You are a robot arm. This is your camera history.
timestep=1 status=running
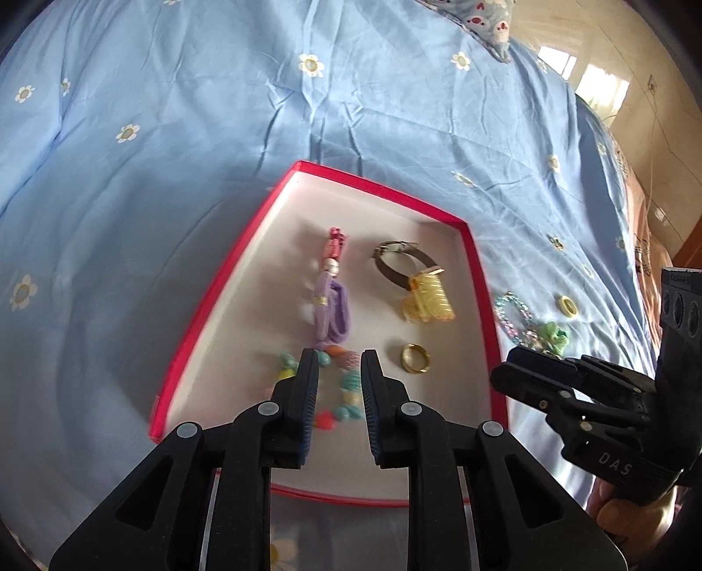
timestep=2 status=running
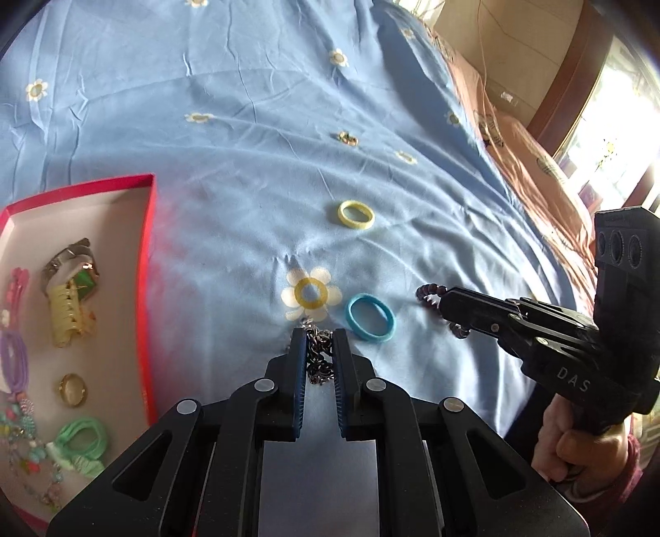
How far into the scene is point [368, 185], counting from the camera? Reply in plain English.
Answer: The camera sees point [368, 185] at a depth of 10.6 inches.
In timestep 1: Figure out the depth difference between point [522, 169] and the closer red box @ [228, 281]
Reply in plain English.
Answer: The additional distance from the camera to point [522, 169], beyond the red box @ [228, 281], is 10.7 inches.
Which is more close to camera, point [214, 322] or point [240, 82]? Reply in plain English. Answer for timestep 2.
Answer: Comparing how far point [214, 322] and point [240, 82] are from the camera, the nearer is point [214, 322].
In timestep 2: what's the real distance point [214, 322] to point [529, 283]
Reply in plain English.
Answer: Measured in 3D, the distance from point [214, 322] to point [529, 283] is 15.1 inches.
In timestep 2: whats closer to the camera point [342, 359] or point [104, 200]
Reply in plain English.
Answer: Comparing point [342, 359] with point [104, 200], the nearer to the camera is point [342, 359].
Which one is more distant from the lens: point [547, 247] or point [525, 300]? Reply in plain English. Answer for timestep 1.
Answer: Ranking point [547, 247] and point [525, 300] by depth, the farther comes out as point [547, 247].
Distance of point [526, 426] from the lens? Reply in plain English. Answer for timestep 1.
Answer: The z-distance from the camera to point [526, 426] is 6.4 inches.
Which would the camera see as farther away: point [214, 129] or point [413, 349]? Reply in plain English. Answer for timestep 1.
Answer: Depth comparison of point [214, 129] and point [413, 349]: the farther is point [214, 129].
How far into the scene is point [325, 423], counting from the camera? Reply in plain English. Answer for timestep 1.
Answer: The depth of point [325, 423] is 5.6 inches.
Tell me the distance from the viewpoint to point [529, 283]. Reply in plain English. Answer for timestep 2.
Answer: Point [529, 283] is at a depth of 10.5 inches.
